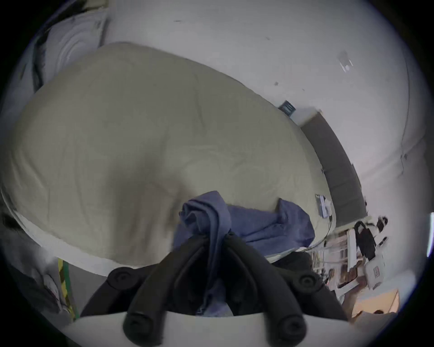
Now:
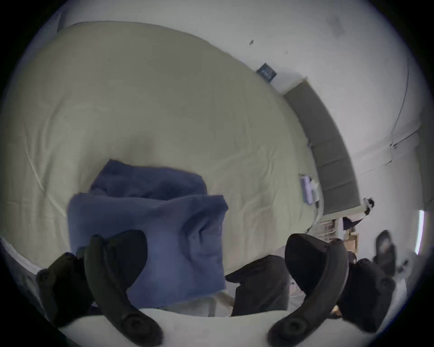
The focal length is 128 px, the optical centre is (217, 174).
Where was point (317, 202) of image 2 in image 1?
[330, 216]
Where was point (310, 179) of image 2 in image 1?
[324, 198]
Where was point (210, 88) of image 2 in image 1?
[257, 137]
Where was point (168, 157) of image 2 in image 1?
[248, 185]
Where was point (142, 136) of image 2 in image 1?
[235, 173]
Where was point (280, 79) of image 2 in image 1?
[298, 113]
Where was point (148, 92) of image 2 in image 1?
[229, 143]
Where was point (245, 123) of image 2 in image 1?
[279, 161]
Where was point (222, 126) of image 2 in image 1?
[268, 165]
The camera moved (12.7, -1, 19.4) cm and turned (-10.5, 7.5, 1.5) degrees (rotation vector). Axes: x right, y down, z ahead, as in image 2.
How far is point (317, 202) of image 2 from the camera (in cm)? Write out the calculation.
In image 1: (330, 216)
Lens distortion: too large to triangulate
Depth ~ 61.0 cm
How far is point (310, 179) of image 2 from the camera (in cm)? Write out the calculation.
In image 1: (324, 198)
Lens distortion: too large to triangulate
Depth ~ 62.6 cm
